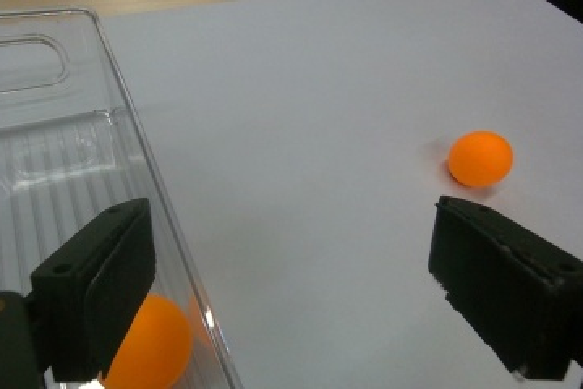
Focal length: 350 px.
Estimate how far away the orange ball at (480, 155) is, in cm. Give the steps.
True span ≈ 3.8 cm
Opposite edges: (480, 132), (480, 187)
Span in the image = 187 − 132 = 55 px
Depth = focal length × true span / span in the image = 350 × 3.8 / 55 = 24.2 cm
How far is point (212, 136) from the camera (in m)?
0.25
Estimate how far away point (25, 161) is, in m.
0.21
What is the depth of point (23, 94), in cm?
21.3
